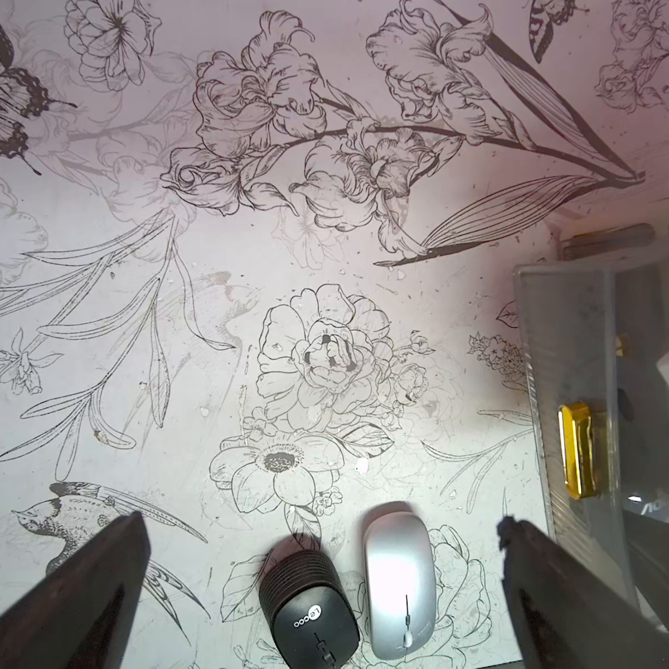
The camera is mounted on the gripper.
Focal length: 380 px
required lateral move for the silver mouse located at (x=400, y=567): right
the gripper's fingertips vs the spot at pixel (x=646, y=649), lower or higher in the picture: higher
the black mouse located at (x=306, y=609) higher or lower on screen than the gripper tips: lower
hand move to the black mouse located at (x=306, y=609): 0.012 meters left; 0.193 meters down; 0.088 meters forward
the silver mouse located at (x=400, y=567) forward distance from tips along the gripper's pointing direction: 0.115 meters
